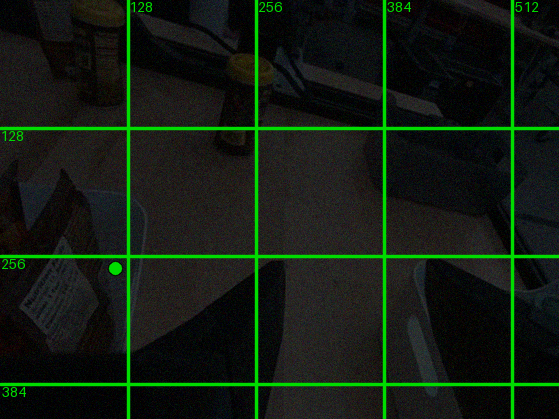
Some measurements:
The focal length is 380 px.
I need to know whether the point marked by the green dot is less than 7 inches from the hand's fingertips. No
